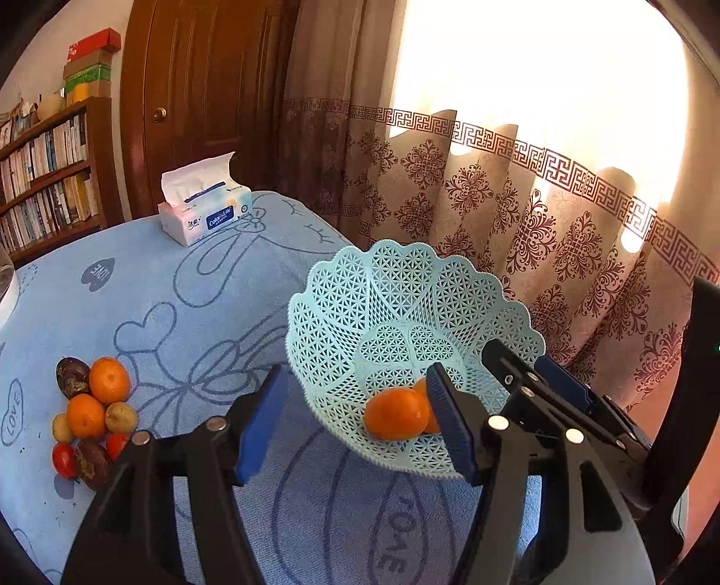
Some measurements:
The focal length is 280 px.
Prompt: How much distance separates the camera from the spot at pixel (235,148) in mm? A rough figure will do.
Response: 1083

Prompt: Determine whether the tissue pack at (202,212) is positioned at a distance of less than 210 mm from the camera.
Response: no

Prompt: What's the distance from my viewpoint to the blue tablecloth at (188,287) in mm? A rough figure will do.
Response: 265

Prompt: Who's farther from the camera here, the spot at pixel (501,446) or the spot at pixel (459,330)?
Response: spot at pixel (459,330)

